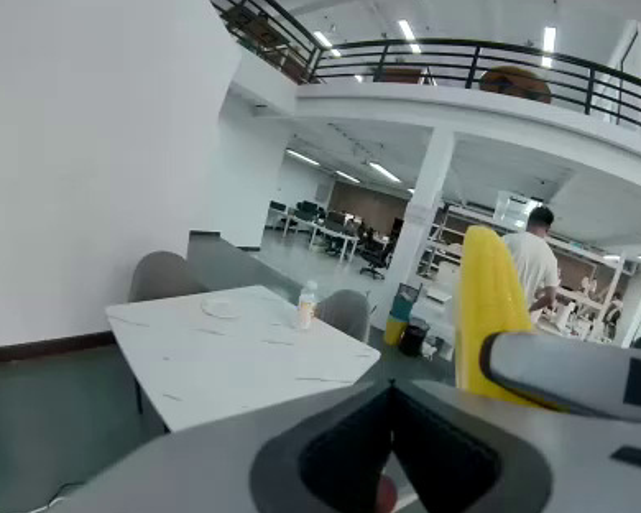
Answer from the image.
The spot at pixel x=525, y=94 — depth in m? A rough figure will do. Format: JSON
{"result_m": 1.9}
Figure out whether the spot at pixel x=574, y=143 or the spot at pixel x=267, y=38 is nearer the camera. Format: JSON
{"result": "spot at pixel x=574, y=143"}
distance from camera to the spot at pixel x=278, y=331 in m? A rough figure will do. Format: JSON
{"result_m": 0.9}
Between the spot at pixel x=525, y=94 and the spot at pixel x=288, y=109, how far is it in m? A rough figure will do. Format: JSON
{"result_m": 3.2}
